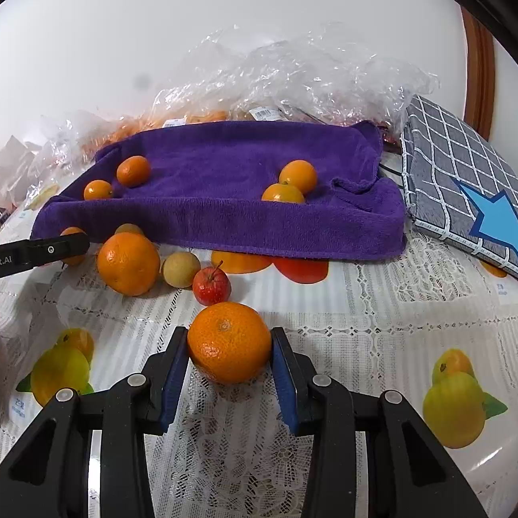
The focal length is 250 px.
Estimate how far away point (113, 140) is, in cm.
38.0
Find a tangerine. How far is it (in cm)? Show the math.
Location: (227, 337)
Opposite edges: (187, 342), (271, 342)
Size in the image = 271 - 187 = 84 px
True size ≈ 3.7 cm
Depth = focal length · true size / size in the image = 250 · 3.7 / 84 = 11.0 cm
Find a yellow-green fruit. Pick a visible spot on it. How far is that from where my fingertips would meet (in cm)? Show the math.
Where the fingertips would meet: at (231, 338), depth ≈ 12.9 cm
Yellow-green fruit: at (181, 267), depth ≈ 15.1 cm
Forward = object depth - fingertip depth = 15.1 - 12.9 = 2.2 cm
Right of the fingertips ≈ -3.1 cm
Down from the fingertips ≈ -3.9 cm
Straight-line distance = √(forward² + right² + down²) = √(2.2² + (-3.1)² + (-3.9)²) = 5.4 cm
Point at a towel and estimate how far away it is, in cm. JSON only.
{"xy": [212, 171], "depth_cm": 25.9}
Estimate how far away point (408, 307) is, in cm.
12.6
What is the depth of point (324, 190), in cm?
20.7
